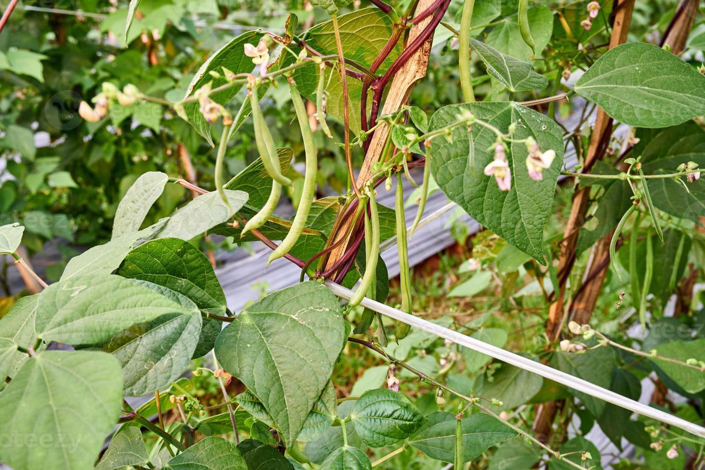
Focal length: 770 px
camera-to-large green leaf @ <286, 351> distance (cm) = 51.7
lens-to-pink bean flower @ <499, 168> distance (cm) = 47.5
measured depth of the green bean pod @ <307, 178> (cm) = 53.1
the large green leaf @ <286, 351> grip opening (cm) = 7.9
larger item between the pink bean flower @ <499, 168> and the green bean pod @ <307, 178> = green bean pod
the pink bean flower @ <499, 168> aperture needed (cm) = 1.5
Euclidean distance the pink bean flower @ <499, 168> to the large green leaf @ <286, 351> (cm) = 18.5
